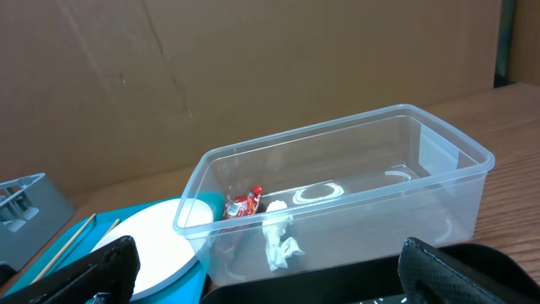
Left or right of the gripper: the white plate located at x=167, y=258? Left
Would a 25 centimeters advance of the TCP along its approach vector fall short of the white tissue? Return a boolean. False
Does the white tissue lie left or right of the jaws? Right
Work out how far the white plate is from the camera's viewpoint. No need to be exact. 37 centimeters
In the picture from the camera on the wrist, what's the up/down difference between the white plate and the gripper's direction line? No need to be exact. Down 22 centimeters
